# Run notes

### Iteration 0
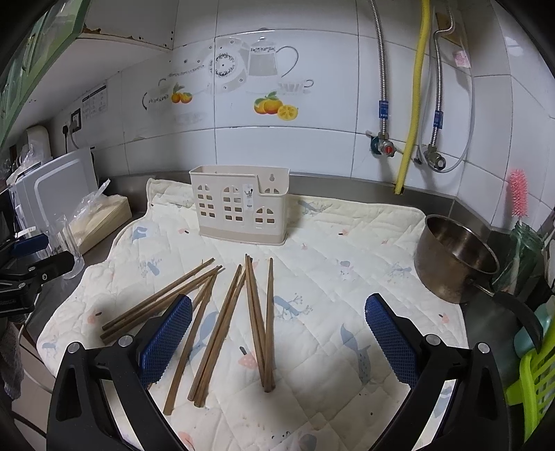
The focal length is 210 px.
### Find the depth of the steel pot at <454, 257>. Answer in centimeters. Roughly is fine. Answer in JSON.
{"answer_cm": 24}

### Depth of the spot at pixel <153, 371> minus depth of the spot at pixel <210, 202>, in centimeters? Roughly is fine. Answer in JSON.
{"answer_cm": -34}

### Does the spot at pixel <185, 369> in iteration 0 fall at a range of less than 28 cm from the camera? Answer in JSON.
{"answer": true}

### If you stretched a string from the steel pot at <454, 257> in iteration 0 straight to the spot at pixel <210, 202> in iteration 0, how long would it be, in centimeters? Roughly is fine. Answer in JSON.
{"answer_cm": 45}


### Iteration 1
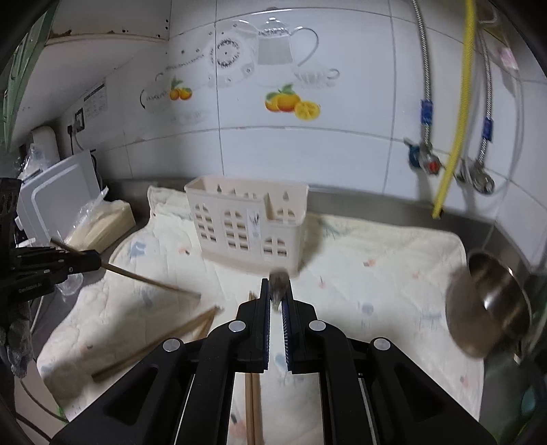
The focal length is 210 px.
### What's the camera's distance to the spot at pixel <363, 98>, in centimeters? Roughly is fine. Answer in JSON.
{"answer_cm": 28}

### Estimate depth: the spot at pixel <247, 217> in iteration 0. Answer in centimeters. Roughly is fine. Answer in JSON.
{"answer_cm": 40}


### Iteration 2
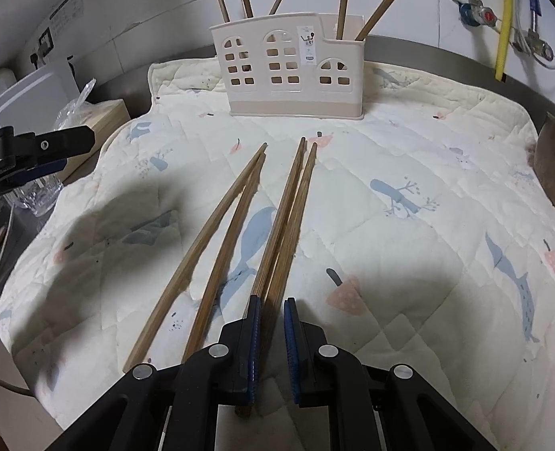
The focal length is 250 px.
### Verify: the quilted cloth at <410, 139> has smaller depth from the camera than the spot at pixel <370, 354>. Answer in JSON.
{"answer": false}

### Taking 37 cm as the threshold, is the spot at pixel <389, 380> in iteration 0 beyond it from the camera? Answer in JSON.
{"answer": false}

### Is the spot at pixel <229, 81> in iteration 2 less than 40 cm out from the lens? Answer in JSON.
{"answer": true}


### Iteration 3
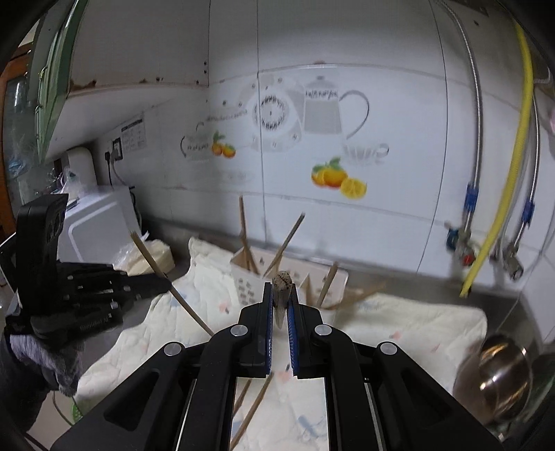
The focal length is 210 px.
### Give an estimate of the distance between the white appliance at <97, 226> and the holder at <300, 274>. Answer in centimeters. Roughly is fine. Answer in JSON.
{"answer_cm": 55}

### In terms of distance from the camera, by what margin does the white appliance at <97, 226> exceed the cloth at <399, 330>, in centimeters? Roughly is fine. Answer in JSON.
{"answer_cm": 9}

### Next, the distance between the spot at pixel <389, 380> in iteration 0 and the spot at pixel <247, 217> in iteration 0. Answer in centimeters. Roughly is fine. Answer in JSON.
{"answer_cm": 35}


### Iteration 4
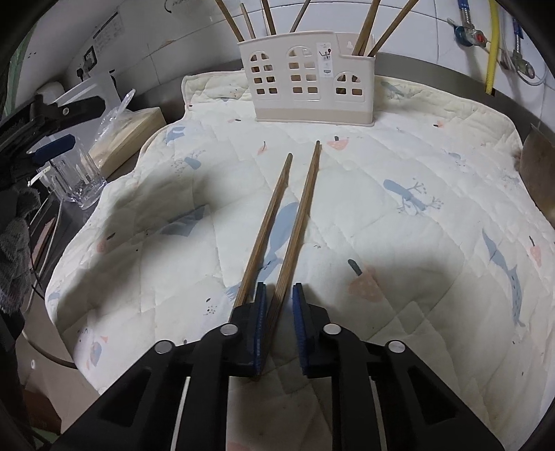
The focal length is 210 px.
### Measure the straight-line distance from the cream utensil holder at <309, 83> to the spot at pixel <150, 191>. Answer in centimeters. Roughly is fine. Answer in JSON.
{"answer_cm": 26}

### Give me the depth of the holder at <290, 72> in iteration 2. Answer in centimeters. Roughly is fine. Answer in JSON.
{"answer_cm": 26}

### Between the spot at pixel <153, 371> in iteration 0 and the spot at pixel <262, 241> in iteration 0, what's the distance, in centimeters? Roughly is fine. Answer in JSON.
{"answer_cm": 37}


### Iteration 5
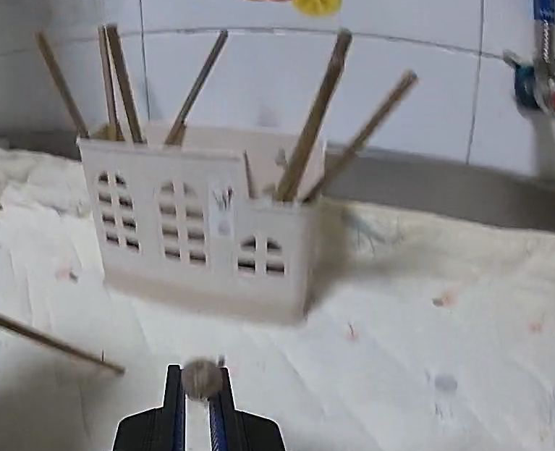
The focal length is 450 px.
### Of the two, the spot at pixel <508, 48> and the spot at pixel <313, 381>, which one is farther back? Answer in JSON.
{"answer": "spot at pixel <508, 48>"}

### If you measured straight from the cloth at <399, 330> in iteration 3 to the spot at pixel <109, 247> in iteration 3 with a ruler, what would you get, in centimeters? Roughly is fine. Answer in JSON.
{"answer_cm": 76}

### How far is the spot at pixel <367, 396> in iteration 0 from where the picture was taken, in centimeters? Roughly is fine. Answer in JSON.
{"answer_cm": 17}

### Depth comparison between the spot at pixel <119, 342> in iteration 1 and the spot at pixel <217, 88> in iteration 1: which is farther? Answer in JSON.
{"answer": "spot at pixel <217, 88> in iteration 1"}

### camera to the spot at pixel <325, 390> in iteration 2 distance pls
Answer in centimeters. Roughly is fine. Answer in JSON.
{"answer_cm": 6}

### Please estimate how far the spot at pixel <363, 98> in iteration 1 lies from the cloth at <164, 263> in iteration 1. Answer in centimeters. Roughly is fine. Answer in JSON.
{"answer_cm": 48}

